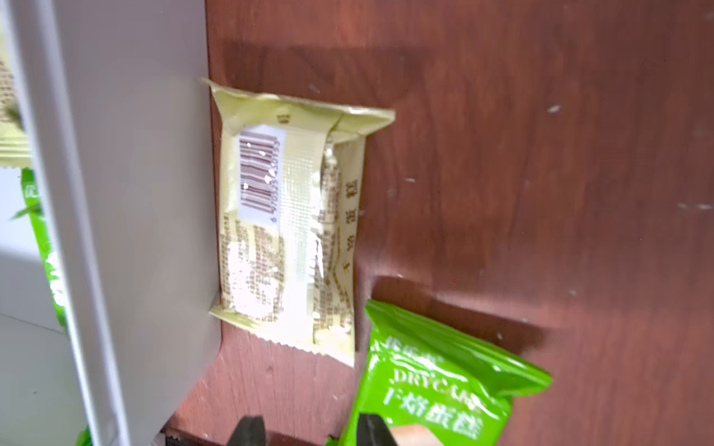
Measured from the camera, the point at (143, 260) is 9.3 cm away.
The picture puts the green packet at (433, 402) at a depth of 11.5 cm.
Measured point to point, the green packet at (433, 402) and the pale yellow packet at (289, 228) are 6.5 cm apart.
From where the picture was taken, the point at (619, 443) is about 12.4 cm away.
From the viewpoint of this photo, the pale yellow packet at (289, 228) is 10.5 cm away.
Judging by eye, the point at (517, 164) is 10.4 cm from the camera.
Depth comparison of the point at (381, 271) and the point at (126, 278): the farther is the point at (381, 271).
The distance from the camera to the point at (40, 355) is 14.9 cm.
